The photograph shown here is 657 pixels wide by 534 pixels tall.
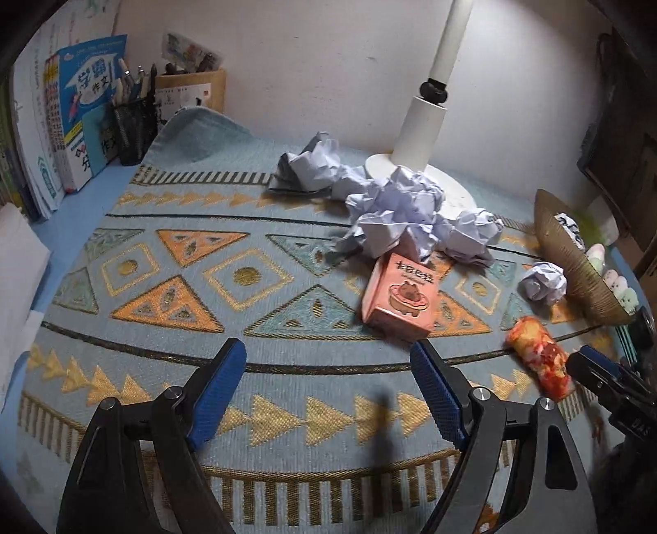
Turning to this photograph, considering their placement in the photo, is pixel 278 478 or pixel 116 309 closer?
pixel 278 478

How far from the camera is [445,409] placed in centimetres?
7.2

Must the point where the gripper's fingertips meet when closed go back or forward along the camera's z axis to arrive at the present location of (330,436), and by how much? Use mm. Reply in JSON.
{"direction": "back", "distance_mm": 20}

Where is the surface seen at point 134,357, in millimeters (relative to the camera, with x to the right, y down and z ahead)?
(-115, 50, 113)

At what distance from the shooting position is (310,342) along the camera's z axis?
146 mm

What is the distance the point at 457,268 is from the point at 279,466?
214mm

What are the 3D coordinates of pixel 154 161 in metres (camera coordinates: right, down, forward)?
(-0.207, -0.136, 0.232)

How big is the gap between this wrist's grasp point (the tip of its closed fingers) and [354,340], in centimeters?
2.9

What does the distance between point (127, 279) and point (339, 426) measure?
0.17 m

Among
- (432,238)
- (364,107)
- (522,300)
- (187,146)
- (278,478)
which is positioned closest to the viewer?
(278,478)

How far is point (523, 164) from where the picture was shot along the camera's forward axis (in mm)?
351

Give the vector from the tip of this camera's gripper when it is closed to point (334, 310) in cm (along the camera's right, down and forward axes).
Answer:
(0.6, -1.1, 3.3)

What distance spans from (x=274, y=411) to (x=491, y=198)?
45.9 centimetres

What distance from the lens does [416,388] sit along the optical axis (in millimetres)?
135

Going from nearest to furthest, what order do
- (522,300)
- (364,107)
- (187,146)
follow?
(522,300), (187,146), (364,107)

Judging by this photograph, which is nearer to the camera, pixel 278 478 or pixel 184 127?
pixel 278 478

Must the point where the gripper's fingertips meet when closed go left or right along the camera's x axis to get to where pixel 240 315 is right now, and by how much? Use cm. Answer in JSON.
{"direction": "left", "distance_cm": 5.2}

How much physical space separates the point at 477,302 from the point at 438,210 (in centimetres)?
9.3

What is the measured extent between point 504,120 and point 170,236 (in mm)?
511

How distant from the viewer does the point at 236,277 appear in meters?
0.17

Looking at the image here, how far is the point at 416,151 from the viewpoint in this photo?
0.924 feet

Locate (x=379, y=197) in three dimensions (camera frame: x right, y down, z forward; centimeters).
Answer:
(4.0, -5.7, 17.9)

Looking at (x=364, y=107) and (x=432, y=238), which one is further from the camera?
(x=364, y=107)

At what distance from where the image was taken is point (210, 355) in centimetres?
12.8

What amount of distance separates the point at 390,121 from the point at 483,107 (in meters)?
0.17

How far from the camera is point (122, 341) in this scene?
0.383ft

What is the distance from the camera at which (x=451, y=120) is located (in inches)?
12.23
